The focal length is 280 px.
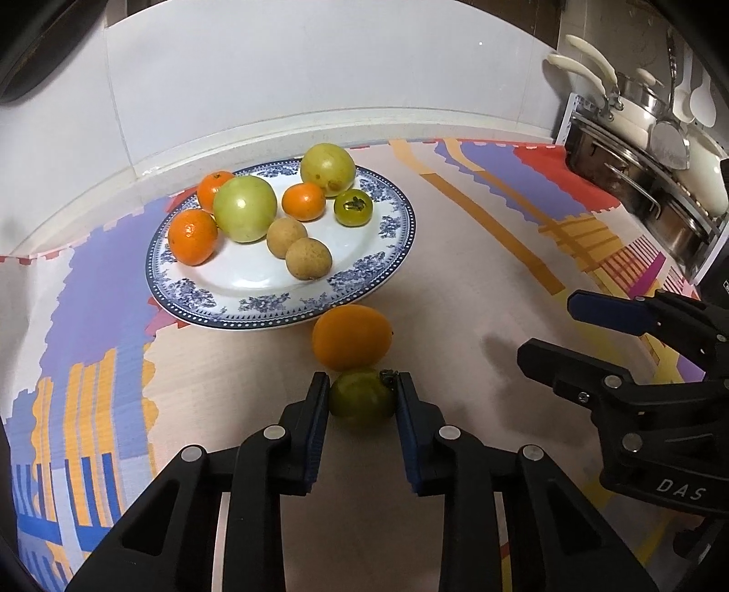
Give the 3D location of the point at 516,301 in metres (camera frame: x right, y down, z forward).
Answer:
(0.107, -0.005, 0.173)

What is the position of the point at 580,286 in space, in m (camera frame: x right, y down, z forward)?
(0.189, -0.020, 0.187)

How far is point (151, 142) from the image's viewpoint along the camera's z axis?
0.197 meters

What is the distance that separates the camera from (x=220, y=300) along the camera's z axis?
5.93 inches

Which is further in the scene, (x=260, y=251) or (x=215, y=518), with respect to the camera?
(x=260, y=251)

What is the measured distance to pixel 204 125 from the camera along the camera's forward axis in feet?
0.713

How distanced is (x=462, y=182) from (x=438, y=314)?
0.662 feet

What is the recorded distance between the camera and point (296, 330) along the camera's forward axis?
0.499ft

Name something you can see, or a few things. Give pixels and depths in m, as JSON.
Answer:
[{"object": "loose orange", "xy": [351, 336], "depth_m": 0.123}, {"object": "blue-and-white plate", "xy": [273, 313], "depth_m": 0.145}, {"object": "small green tomato", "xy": [361, 399], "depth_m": 0.104}]

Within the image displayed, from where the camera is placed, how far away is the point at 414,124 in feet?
0.999

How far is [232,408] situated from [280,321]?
5.2 centimetres

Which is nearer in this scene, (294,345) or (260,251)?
(294,345)

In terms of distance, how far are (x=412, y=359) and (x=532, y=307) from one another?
0.100m

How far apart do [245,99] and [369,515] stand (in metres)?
0.356

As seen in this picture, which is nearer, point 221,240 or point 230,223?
point 230,223

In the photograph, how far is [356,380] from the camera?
10.8cm

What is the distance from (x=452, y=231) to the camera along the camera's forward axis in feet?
0.711

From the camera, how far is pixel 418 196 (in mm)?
251
